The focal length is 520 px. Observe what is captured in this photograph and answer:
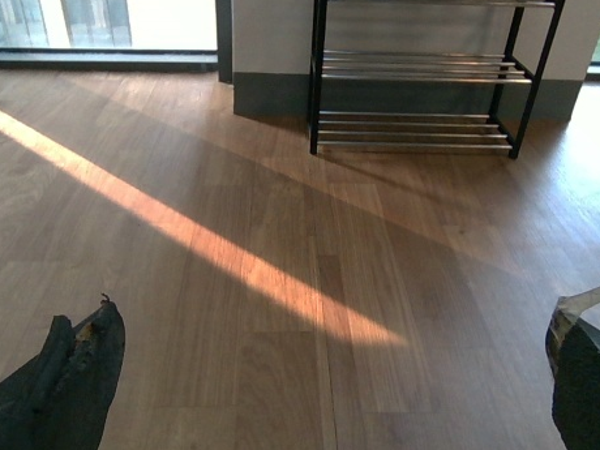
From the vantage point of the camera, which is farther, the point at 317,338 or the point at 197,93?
the point at 197,93

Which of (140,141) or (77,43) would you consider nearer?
(140,141)

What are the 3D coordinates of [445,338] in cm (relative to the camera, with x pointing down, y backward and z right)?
(16.3, -75.8, 20.9)

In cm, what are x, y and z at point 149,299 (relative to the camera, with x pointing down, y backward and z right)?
(11.4, -79.5, -23.1)

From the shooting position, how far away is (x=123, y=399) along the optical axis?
0.652m

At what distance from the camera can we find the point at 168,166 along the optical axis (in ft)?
3.740

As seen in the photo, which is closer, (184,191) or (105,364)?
(105,364)

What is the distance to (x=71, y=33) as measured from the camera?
1606mm

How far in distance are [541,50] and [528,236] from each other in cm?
55.7

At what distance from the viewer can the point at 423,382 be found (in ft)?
2.281

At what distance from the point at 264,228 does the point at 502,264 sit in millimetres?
421

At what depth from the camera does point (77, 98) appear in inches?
56.86

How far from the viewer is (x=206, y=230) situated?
3.109 ft

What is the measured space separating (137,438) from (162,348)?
0.133m

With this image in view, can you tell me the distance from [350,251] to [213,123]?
0.607 m

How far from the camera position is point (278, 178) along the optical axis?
111.6 centimetres

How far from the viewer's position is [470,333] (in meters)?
0.769

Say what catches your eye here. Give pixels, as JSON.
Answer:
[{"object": "shoe rack", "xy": [428, 22]}]
